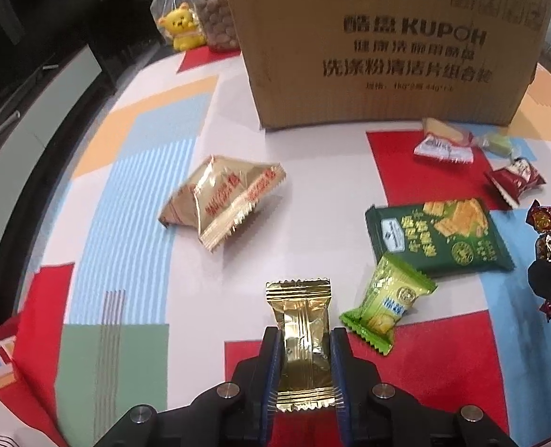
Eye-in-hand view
the yellow bear toy at 183,26 camera distance: 15.1 inches
which nearer the gold foil snack packet at 304,315 or the tall cardboard box at 384,36: the gold foil snack packet
the patterned tablecloth at 143,140 depth beyond the spot at pixel 444,36: 5.4 inches
sensor-to-spot at pixel 67,311 distance: 7.3 inches
